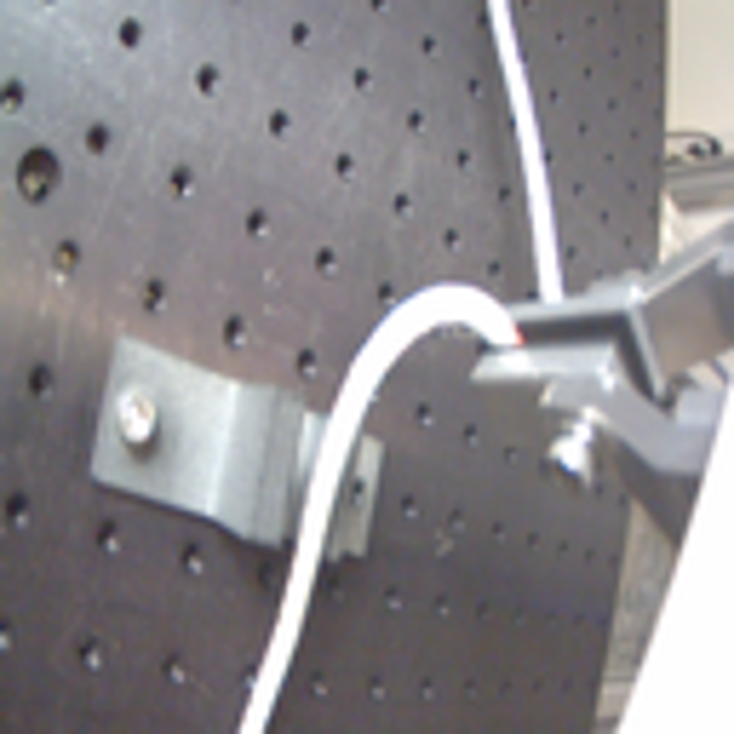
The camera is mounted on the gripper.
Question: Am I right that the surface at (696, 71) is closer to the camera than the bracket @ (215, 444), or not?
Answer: no

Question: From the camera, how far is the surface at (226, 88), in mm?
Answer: Roughly 163 millimeters.

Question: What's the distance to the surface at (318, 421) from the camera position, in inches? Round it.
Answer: Maybe 7 inches.

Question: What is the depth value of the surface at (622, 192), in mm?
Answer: Roughly 292 millimeters from the viewpoint.

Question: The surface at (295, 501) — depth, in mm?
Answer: 170 millimeters or so.

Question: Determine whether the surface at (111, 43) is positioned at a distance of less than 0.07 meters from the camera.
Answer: no

